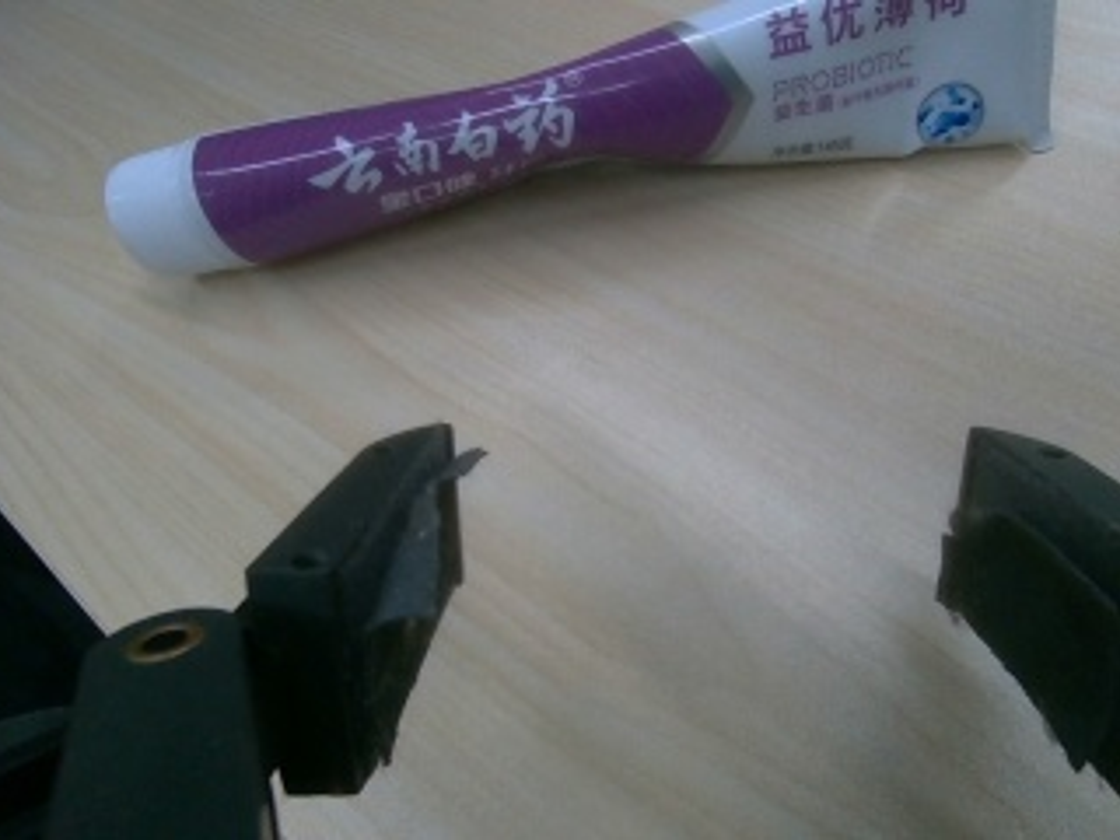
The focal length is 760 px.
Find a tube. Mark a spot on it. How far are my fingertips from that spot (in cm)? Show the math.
Where the fingertips would meet: pixel (695, 464), depth ≈ 11.2 cm
Tube: pixel (596, 110), depth ≈ 14.2 cm
Forward = object depth − fingertip depth = 14.2 − 11.2 = 3.0 cm
Right of the fingertips ≈ -1.6 cm
Down from the fingertips ≈ -6.5 cm
Straight-line distance = √(forward² + right² + down²) = √(3.0² + (-1.6)² + (-6.5)²) = 7.3 cm
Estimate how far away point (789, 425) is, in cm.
14.0
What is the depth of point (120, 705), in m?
0.055
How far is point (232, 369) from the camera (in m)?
0.168
